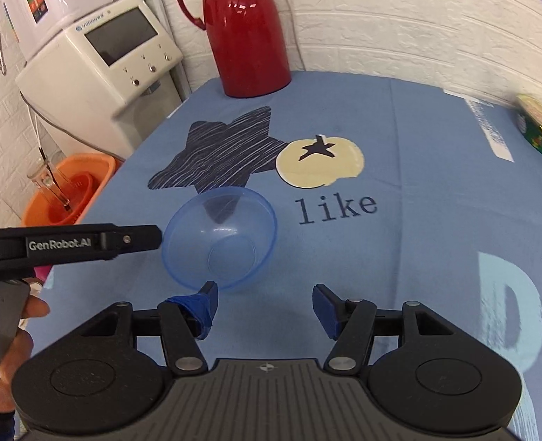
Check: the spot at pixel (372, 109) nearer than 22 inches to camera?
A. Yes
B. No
A. Yes
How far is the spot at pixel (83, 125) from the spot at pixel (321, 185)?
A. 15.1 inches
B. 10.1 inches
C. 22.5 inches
C. 22.5 inches
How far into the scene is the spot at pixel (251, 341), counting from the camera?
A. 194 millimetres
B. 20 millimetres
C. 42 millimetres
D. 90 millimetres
A. 194 millimetres
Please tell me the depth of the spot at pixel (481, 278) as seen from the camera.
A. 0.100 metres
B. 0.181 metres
B. 0.181 metres
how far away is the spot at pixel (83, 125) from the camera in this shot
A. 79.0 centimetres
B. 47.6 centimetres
B. 47.6 centimetres
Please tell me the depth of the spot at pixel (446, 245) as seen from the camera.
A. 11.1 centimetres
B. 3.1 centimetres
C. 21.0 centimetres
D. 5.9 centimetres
C. 21.0 centimetres
